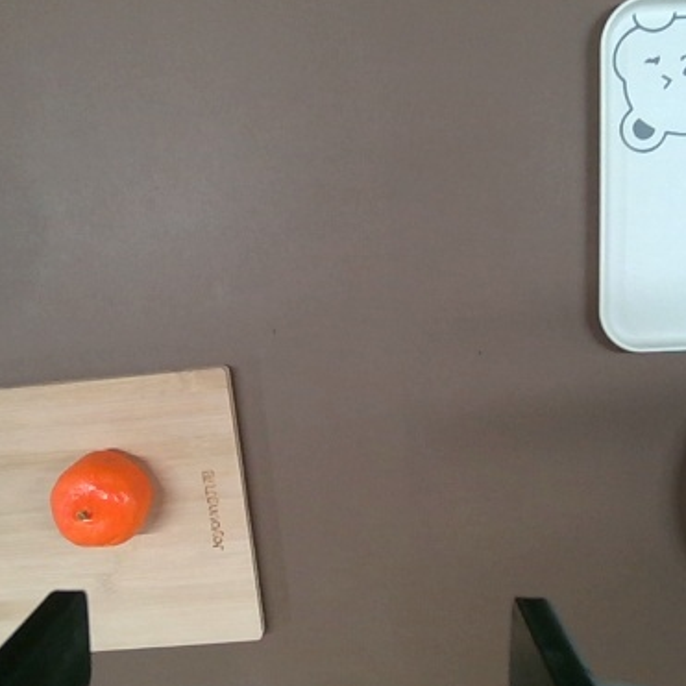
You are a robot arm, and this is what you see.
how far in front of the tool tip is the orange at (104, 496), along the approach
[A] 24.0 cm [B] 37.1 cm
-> [B]
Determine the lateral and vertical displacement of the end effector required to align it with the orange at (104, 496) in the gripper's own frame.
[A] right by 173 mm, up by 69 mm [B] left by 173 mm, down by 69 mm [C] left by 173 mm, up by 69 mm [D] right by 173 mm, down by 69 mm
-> [B]
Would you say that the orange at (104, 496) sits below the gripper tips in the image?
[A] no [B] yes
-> [A]
